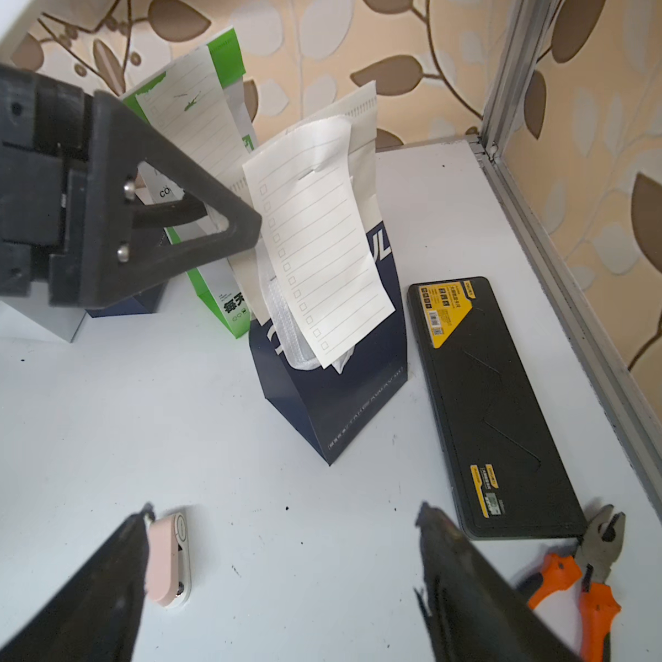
Does the end effector have to travel left to line up with the pink stapler at (170, 559)?

Yes

The receipt at (319, 228) is to the right of the end effector, true?

Yes

How far does the camera sit from the navy bag at (334, 400) (meters)?

Around 0.315 meters

Which side of the fingers is the navy bag at (334, 400) on, and how far over (meters)?

0.047 meters right

how much further forward from the jaw tips to the pink stapler at (170, 559)
(Unit: meters)

Around 0.135 meters

find the forward offset of the receipt at (319, 228) from the fingertips along the approach axis
(Unit: meters)

Around 0.174 meters

Where does the pink stapler at (170, 559) lie vertically with respect to the gripper's line of approach, according to the wrist camera (meters)?

0.220 meters down

